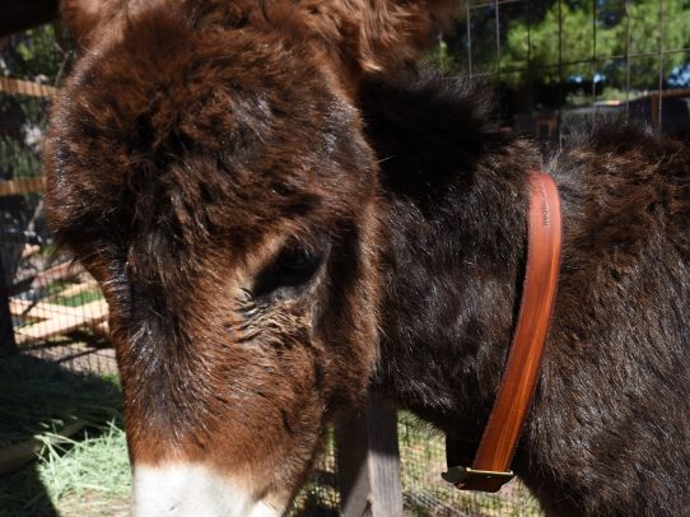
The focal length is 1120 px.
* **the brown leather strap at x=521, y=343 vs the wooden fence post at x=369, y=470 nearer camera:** brown leather strap
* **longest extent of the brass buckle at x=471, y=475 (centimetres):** 5.7
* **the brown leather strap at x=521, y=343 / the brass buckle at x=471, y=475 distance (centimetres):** 12.1
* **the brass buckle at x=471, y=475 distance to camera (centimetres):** 91.3
